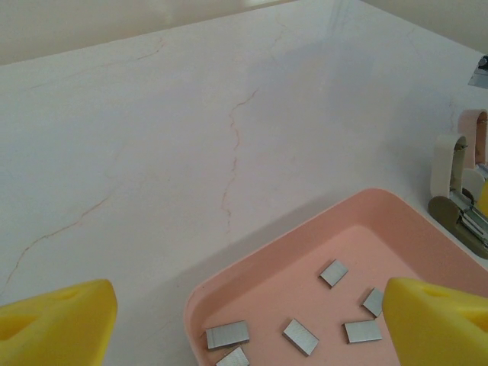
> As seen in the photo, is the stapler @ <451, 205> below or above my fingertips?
Above
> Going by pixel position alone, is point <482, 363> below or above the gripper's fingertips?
Below
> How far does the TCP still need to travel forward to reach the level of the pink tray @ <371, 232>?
~143 mm
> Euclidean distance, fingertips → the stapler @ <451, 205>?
~241 mm
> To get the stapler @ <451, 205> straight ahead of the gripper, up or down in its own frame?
Down
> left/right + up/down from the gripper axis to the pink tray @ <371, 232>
Right: 106 mm / down: 76 mm
